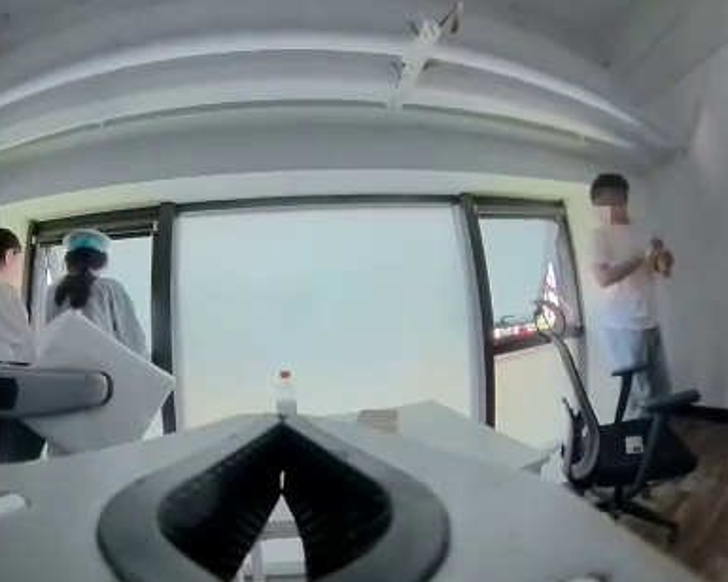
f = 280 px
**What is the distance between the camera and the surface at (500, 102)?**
Around 1.14m.

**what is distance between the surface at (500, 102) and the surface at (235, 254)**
approx 1.46m

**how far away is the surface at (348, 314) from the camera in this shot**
1.49m.

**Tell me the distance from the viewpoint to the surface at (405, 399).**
1.53m, roughly.

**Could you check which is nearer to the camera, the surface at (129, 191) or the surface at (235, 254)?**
The nearer one is the surface at (129, 191).

